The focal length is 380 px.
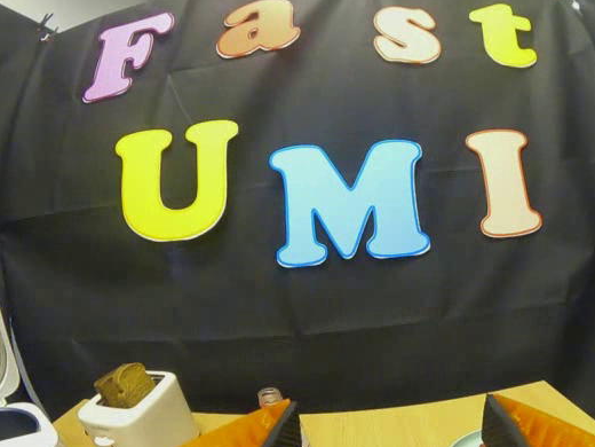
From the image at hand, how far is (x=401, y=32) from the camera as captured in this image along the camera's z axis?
0.870 metres

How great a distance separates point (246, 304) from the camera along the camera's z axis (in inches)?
33.01

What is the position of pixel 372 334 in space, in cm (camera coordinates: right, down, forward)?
(16.2, 28.2, 79.1)

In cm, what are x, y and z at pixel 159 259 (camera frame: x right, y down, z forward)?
(-34.2, 9.2, 86.3)

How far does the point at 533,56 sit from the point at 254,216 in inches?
36.09

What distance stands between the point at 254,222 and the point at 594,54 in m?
1.128

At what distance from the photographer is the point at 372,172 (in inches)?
32.80

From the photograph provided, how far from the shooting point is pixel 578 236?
72.3cm

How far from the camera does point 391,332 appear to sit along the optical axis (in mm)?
784

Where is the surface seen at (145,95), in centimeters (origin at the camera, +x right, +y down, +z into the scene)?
(-42.6, -38.4, 88.5)

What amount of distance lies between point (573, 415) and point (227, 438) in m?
0.677

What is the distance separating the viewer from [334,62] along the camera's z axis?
877 mm

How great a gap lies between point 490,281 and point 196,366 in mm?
749

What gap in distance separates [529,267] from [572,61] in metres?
0.729

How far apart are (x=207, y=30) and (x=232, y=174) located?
498 mm

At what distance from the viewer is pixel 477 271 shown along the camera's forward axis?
0.766 meters

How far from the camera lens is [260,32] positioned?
0.897 m

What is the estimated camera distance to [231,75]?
0.890 metres
